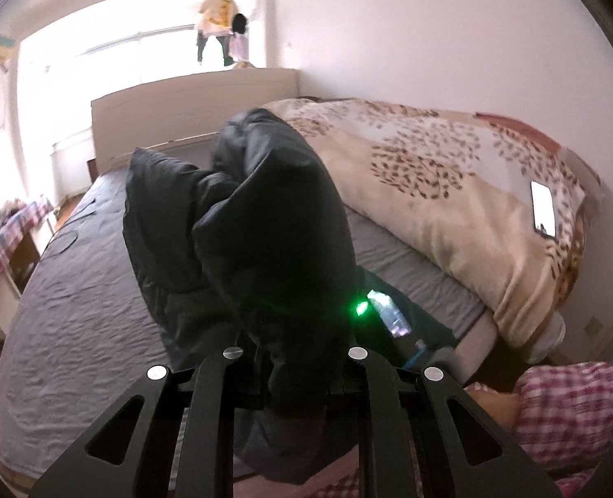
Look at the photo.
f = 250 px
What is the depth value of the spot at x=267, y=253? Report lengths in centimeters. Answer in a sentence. The spot at x=267, y=253 appears at a camera distance of 8.1 cm.
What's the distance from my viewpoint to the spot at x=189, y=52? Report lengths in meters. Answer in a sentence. The spot at x=189, y=52 sits 1.947 m from the camera.
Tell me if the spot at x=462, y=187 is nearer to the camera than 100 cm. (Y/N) Y
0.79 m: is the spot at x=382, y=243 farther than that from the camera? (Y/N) N
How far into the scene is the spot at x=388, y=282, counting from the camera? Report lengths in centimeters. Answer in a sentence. From the viewpoint of this photo, the spot at x=388, y=282 is 43.7 cm away.
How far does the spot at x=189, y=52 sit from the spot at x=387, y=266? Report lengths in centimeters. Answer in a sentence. The direct distance between the spot at x=387, y=266 and the spot at x=189, y=52 works out to 308.0 cm.
